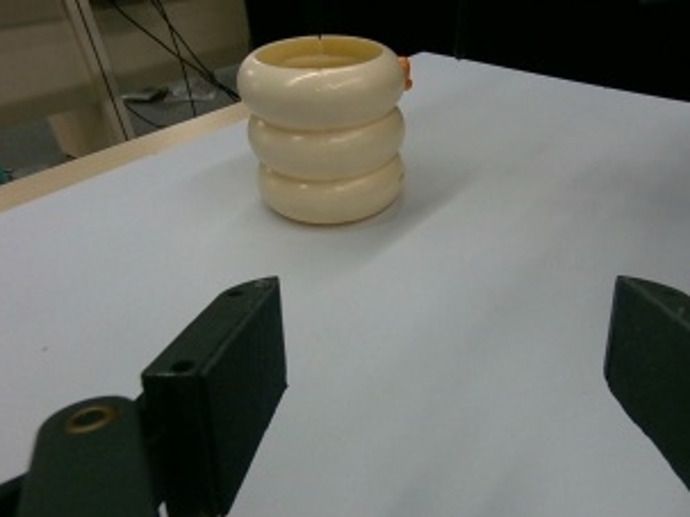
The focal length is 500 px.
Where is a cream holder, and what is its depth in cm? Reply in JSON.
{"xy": [322, 85], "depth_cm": 27.2}
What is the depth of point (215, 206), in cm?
35.4
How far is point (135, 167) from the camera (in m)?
0.40
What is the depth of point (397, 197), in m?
0.37
